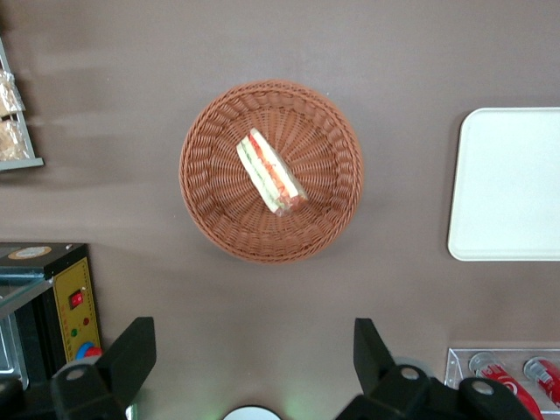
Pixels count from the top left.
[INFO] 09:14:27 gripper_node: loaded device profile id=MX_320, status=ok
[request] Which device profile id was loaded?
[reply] It was MX_320.
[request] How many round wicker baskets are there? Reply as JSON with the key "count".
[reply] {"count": 1}
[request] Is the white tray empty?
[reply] Yes, it's empty.
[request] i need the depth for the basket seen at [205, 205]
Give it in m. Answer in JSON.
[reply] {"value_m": 0.577}
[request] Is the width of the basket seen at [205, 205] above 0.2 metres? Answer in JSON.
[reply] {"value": true}
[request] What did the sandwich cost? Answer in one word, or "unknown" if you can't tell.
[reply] Unknown
